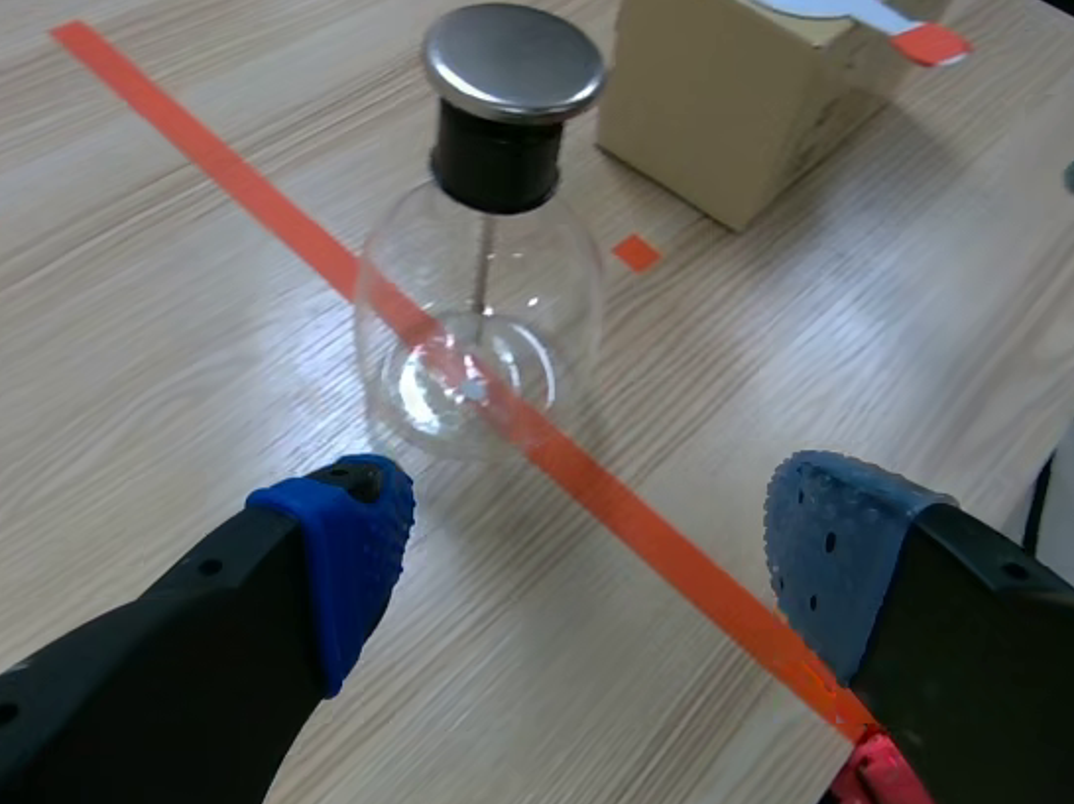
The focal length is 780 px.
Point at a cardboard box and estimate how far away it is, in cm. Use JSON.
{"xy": [732, 95], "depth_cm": 35.2}
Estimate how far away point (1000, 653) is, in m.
0.08
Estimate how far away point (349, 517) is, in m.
0.11
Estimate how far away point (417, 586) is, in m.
0.29
